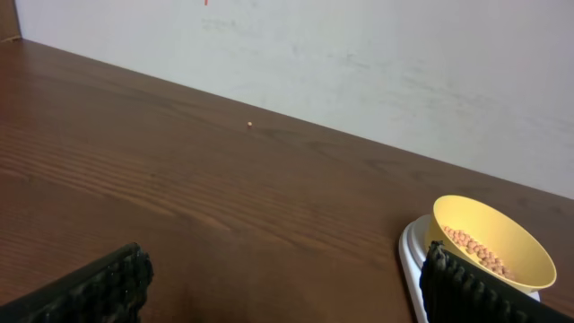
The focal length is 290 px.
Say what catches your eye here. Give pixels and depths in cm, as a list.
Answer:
- pale wall (360,54): 54.5 cm

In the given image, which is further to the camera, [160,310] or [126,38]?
[126,38]

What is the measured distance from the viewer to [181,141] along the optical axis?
423 mm

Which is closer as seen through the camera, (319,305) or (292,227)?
(319,305)

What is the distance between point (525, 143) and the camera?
61.7 centimetres

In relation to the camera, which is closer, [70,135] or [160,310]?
[160,310]

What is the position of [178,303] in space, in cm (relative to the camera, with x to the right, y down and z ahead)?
(-8.9, 11.4, 23.2)

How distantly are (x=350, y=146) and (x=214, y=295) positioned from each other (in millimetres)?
400

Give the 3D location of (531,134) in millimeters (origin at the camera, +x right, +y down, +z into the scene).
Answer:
(509, -58, 607)

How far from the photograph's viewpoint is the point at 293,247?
316mm

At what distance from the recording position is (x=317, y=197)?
403 mm

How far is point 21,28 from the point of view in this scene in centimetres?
55.1

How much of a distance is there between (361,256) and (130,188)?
0.27 metres

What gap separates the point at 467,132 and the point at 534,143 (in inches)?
5.83

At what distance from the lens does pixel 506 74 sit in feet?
1.80

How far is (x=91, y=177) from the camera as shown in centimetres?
31.7

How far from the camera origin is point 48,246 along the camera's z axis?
0.788ft

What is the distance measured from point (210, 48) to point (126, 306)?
547 mm
